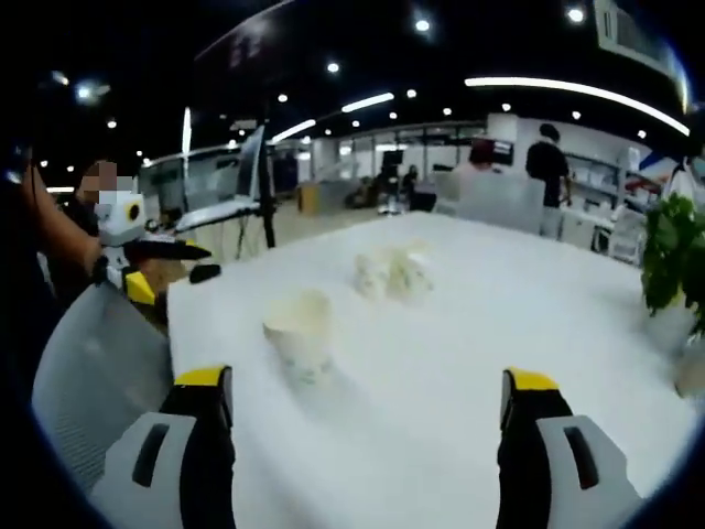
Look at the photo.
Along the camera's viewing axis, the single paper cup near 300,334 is 18.9 centimeters out.
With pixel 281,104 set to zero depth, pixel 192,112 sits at -93.4 centimeters.
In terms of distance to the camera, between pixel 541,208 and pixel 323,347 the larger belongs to pixel 541,208.
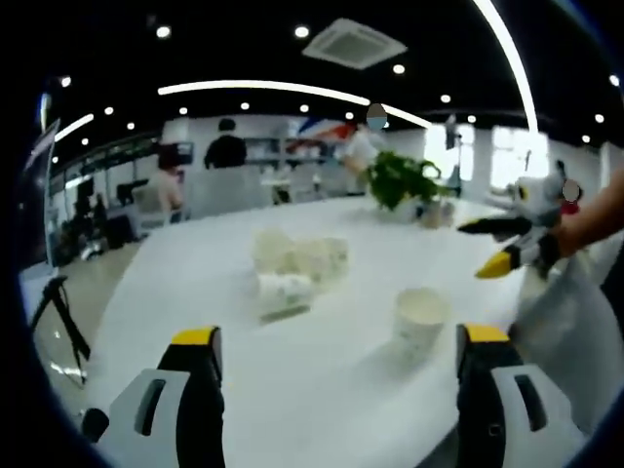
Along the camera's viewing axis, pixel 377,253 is 55.5 centimeters out.
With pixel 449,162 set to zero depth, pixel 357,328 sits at -448.7 centimeters.
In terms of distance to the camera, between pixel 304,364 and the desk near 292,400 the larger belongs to pixel 304,364.
